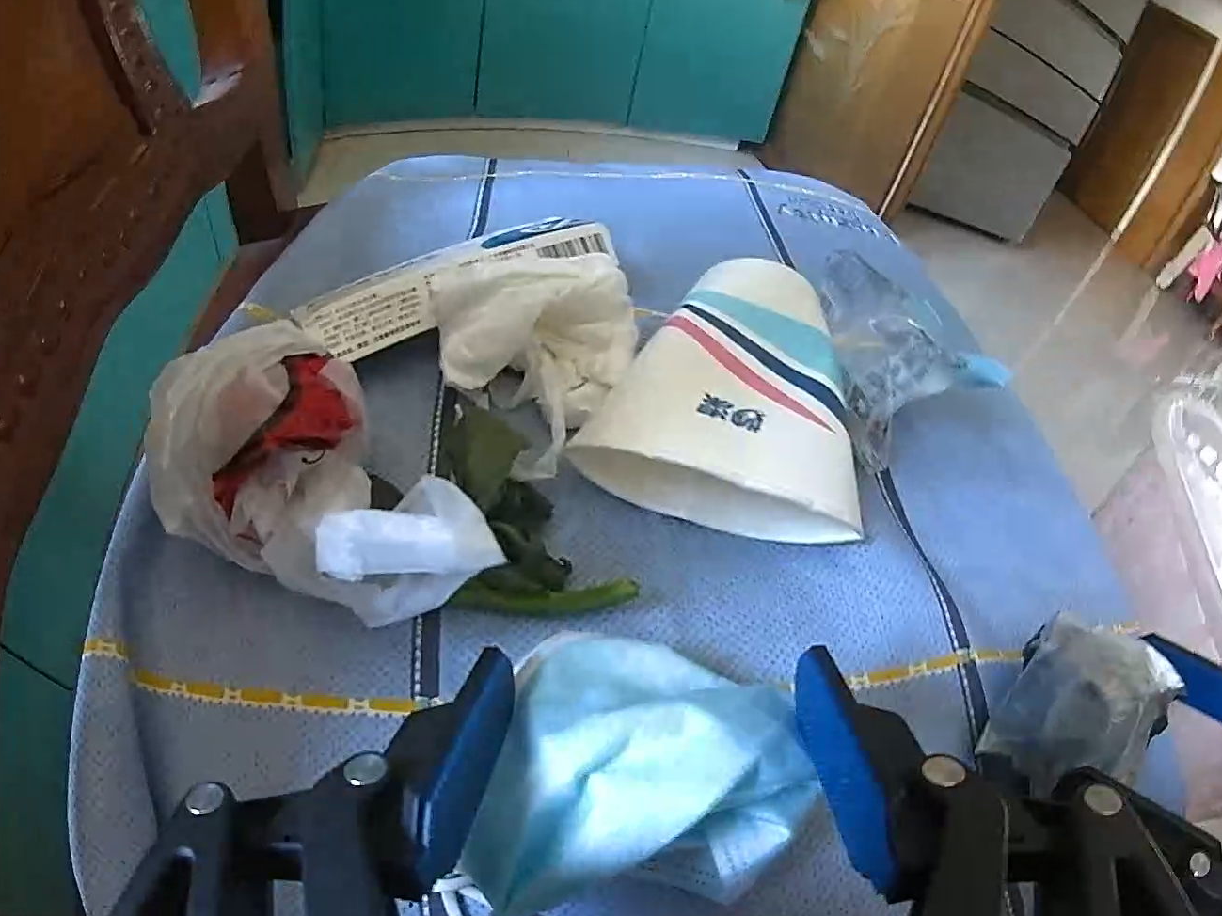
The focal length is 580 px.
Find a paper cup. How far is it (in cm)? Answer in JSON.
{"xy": [723, 428], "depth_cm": 16.0}
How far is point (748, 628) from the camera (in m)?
0.16
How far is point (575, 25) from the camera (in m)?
1.05
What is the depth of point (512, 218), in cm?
26.8
